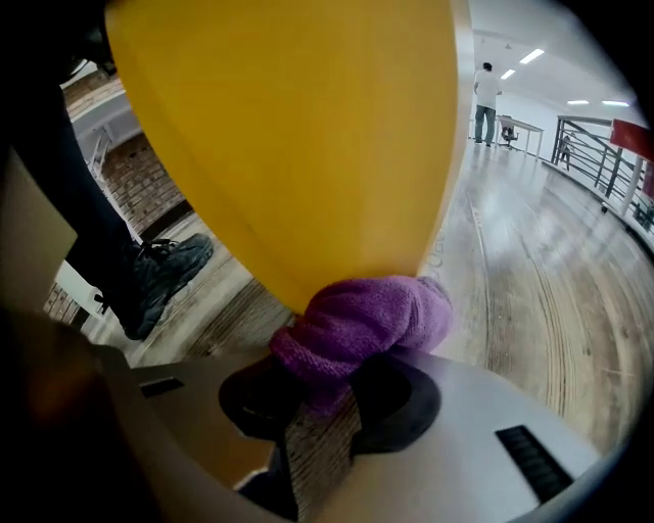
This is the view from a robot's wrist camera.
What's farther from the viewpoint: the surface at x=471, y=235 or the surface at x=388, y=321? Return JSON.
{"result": "surface at x=471, y=235"}
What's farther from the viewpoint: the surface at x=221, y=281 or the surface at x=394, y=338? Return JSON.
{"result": "surface at x=221, y=281"}
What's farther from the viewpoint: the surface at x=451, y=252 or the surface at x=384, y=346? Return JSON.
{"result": "surface at x=451, y=252"}
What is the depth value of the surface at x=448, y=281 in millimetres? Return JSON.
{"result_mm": 156}
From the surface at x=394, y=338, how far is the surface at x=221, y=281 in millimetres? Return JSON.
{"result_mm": 278}
